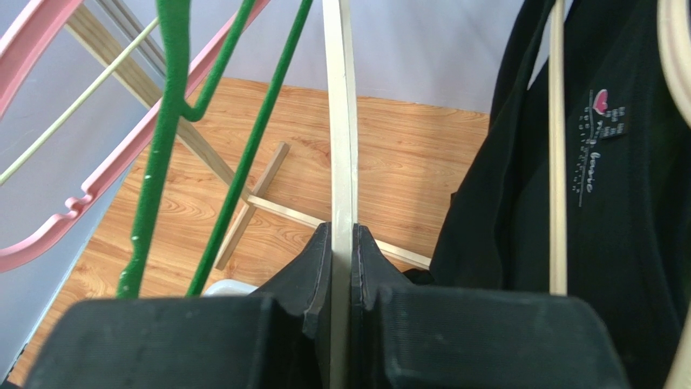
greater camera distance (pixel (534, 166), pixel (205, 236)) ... Pixel (205, 236)
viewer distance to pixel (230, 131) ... 75.9 centimetres
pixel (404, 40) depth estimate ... 57.8 centimetres
